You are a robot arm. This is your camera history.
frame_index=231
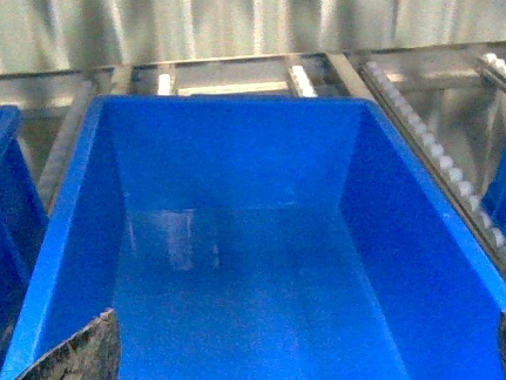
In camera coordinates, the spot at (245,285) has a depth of twenty-two inches.
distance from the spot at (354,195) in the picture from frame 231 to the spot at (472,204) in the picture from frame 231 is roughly six inches
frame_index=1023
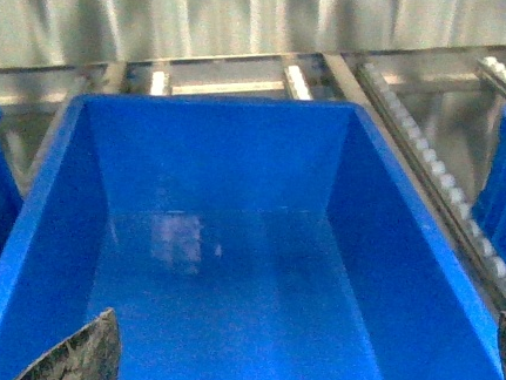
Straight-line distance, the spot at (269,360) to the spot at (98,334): sixteen inches.
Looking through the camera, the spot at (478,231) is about twenty-three inches away.
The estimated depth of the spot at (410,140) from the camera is thirty inches.
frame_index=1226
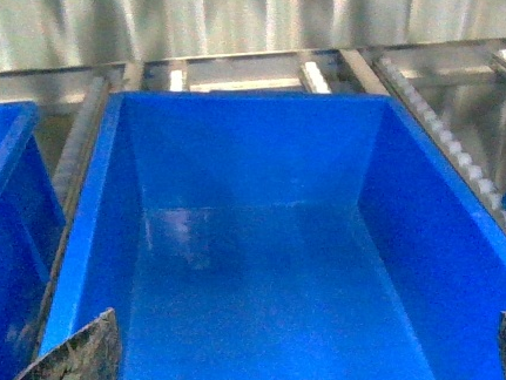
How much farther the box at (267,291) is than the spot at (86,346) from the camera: eighteen inches.
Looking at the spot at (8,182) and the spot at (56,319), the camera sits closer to the spot at (56,319).
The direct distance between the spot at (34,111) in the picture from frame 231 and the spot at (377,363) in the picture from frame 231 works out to thirty-three inches.
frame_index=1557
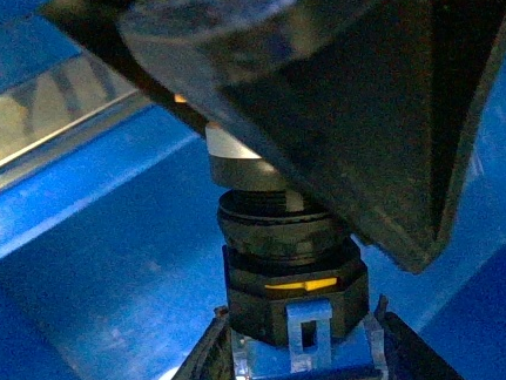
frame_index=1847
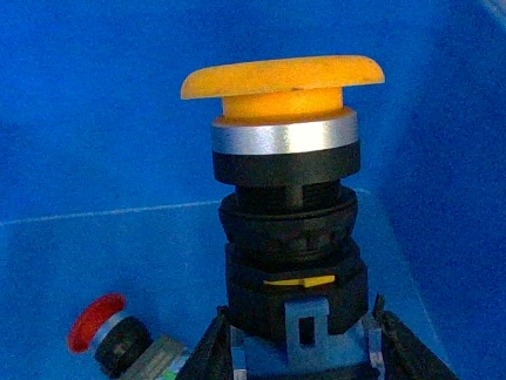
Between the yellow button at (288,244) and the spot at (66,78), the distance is nine inches.
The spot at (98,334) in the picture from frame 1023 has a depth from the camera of four inches.
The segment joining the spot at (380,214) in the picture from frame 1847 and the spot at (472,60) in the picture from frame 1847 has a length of six inches.
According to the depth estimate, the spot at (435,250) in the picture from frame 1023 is fifteen inches from the camera.
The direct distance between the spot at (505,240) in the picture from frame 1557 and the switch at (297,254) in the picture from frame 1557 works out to nineteen inches.
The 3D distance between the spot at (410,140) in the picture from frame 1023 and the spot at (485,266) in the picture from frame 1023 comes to eleven inches.
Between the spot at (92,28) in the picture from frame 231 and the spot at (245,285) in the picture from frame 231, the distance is twenty-seven inches.
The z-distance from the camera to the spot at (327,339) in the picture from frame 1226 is twenty inches.
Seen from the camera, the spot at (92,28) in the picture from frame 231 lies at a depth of thirty-nine inches.
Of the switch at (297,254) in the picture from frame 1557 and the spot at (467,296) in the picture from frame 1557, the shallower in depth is the switch at (297,254) in the picture from frame 1557.
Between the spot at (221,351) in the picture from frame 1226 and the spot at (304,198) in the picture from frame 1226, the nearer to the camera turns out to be the spot at (221,351) in the picture from frame 1226.
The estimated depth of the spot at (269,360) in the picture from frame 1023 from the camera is nineteen inches.
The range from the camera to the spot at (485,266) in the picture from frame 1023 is twenty-one inches.
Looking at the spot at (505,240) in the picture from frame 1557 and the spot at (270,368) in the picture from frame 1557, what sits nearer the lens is the spot at (270,368) in the picture from frame 1557.
